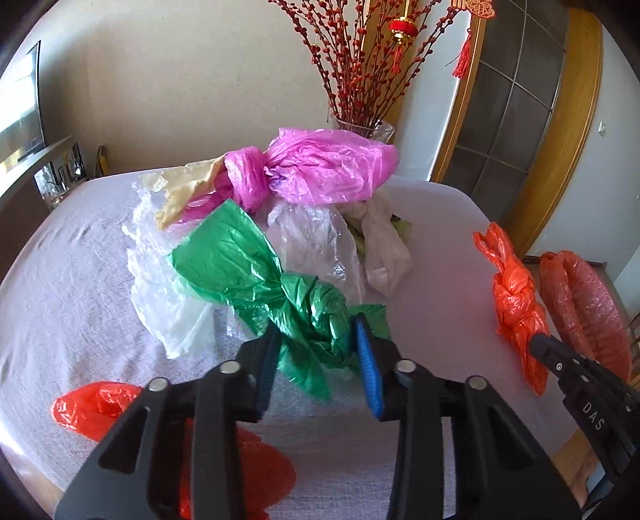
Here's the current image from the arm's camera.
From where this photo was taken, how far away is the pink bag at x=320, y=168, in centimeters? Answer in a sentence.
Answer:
From the viewpoint of this photo, the pink bag at x=320, y=168 is 14.1 cm away.
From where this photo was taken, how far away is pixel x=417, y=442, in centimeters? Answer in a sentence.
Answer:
From the viewpoint of this photo, pixel x=417, y=442 is 4.5 cm away.
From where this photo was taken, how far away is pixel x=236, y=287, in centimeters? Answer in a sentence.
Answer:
From the viewpoint of this photo, pixel x=236, y=287 is 11.7 cm away.
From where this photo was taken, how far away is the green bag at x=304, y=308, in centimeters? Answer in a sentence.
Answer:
From the viewpoint of this photo, the green bag at x=304, y=308 is 10.9 cm away.
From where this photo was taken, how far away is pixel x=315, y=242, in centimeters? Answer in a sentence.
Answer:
From the viewpoint of this photo, pixel x=315, y=242 is 14.7 cm away.
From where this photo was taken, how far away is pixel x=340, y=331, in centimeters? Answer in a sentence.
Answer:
From the viewpoint of this photo, pixel x=340, y=331 is 10.6 cm away.
